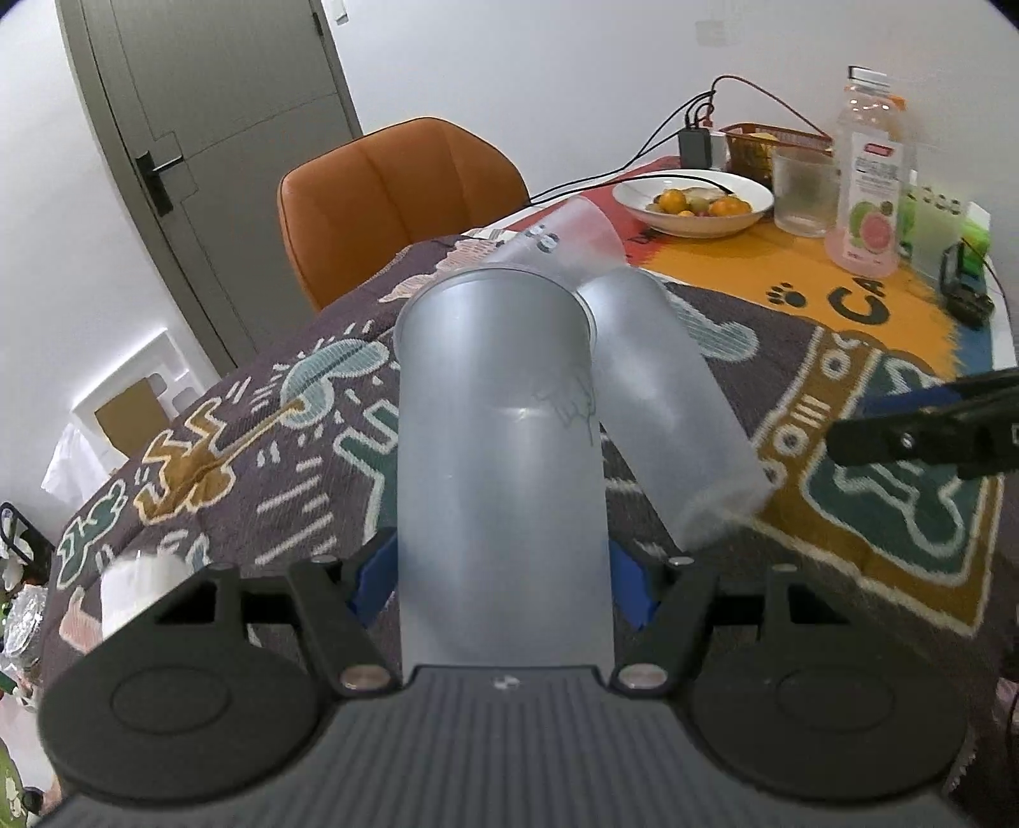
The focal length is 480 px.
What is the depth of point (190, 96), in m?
0.96
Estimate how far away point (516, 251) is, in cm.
34.7
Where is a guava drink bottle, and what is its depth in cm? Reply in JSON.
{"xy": [876, 205], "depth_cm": 31.4}
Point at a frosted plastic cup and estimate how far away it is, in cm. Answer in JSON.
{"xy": [500, 481], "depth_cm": 12.7}
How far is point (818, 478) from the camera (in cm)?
22.2
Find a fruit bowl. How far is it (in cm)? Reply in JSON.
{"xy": [638, 193], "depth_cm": 53.3}
